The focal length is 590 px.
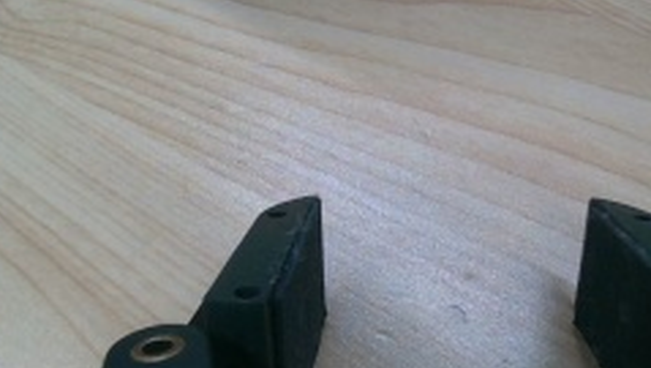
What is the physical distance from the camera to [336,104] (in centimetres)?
13.6

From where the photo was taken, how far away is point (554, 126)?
0.412 ft

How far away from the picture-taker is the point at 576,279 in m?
0.106

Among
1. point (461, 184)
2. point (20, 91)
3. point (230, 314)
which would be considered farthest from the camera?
point (20, 91)

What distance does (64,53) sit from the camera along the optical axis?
15.3cm

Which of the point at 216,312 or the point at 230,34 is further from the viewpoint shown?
the point at 230,34

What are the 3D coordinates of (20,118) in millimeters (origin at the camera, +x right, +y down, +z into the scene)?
(-67, -14, 143)

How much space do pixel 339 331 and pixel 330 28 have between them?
0.256 feet

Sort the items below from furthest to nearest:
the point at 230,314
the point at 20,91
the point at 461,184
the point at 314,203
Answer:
the point at 20,91, the point at 461,184, the point at 314,203, the point at 230,314

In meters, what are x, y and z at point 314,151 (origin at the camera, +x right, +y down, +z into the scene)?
(-0.002, -0.007, 0.129)

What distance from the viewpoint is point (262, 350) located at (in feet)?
0.222

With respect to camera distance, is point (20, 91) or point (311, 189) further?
point (20, 91)

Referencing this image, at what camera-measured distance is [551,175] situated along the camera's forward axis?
119 millimetres

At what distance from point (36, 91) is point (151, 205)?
45 millimetres

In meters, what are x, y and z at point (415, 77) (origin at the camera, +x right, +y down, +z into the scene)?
(0.021, -0.025, 0.138)

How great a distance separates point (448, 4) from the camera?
0.151m

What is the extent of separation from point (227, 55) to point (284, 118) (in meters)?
0.025

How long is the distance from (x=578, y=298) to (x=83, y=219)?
0.098m

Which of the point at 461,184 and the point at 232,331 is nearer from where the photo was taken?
the point at 232,331

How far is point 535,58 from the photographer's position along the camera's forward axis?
0.451 ft

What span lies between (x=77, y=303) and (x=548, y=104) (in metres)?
0.105

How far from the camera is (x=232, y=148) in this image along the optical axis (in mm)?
132

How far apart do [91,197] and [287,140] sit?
0.136 feet
